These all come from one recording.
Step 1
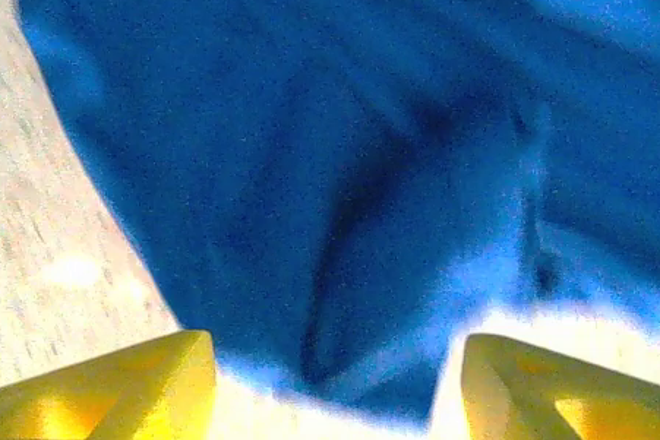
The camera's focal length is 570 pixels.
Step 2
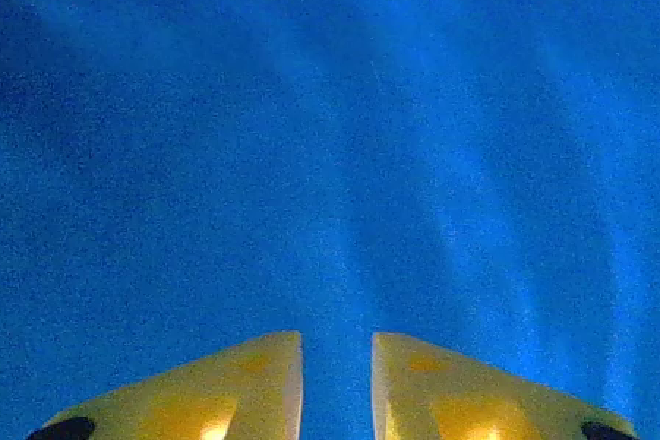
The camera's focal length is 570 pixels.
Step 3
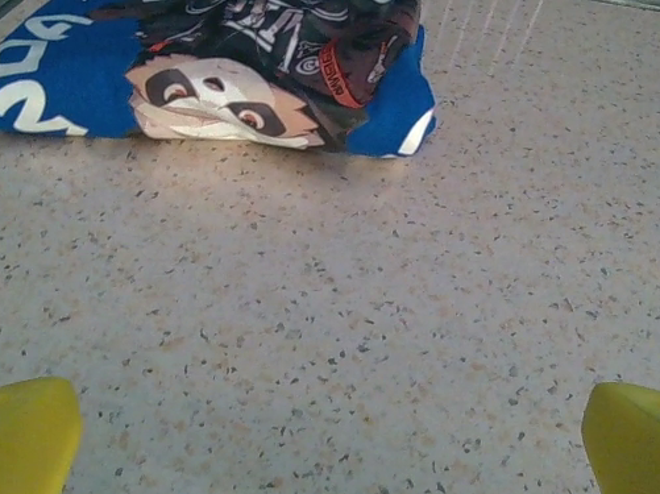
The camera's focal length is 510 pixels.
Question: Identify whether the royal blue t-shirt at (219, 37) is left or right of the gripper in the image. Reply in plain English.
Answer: To bring the tool in line with the royal blue t-shirt at (219, 37), nudge it left.

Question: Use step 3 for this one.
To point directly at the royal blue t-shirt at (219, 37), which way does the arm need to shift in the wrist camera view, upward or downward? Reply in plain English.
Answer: Seen from the hand camera, aiming at the royal blue t-shirt at (219, 37) calls for a shift up.

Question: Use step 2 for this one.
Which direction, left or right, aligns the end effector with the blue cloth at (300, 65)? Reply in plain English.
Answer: In the photo, the blue cloth at (300, 65) is found to the left of the gripper.

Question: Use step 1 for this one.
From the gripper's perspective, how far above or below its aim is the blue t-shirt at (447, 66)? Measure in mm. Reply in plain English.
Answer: In the end effector frame, the vertical misalignment between the approach axis and the blue t-shirt at (447, 66) is 16 mm up.

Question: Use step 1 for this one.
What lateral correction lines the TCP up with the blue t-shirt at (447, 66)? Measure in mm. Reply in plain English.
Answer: To line the gripper up with the blue t-shirt at (447, 66), it needs to move 33 mm right.

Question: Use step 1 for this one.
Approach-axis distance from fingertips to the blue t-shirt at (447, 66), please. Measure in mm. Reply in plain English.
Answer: For the fingertips to be even with the blue t-shirt at (447, 66), the arm must advance 103 mm.

